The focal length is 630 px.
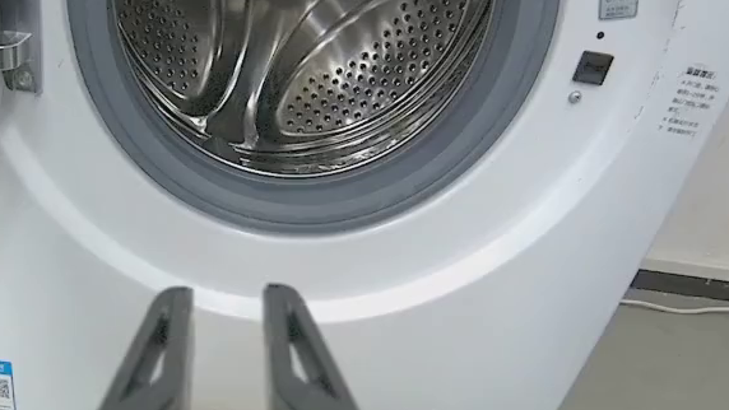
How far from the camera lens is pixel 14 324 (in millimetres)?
506

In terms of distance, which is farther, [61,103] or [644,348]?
[644,348]

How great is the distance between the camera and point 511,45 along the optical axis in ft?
1.555

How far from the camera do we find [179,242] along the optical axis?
509 mm

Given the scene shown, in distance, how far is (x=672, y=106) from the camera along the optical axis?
1.594 ft

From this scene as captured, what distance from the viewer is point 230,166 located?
20.56 inches

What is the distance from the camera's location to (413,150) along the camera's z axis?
20.46 inches

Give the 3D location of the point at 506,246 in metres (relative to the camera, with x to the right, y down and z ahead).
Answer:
(0.113, 0.035, 0.535)

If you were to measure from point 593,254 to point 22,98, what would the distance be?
1.518 ft

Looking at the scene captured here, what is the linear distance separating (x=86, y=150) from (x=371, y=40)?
44.2 cm

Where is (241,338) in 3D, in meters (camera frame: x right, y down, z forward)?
(-0.108, 0.119, 0.537)

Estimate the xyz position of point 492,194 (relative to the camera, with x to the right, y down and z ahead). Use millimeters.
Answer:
(99, -7, 524)

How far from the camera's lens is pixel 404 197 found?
51.6cm

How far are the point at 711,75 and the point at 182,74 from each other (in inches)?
22.43

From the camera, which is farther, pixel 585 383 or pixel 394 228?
pixel 585 383

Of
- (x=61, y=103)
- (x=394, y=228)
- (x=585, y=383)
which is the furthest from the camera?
(x=585, y=383)

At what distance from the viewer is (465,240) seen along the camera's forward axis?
1.763 feet

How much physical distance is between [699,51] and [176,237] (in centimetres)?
40.0

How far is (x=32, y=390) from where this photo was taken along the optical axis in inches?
21.32

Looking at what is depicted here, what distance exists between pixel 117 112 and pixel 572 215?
1.176 feet

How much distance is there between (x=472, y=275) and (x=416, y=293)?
48mm

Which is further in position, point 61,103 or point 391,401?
point 391,401

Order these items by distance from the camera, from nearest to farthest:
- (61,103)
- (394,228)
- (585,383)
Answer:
1. (61,103)
2. (394,228)
3. (585,383)
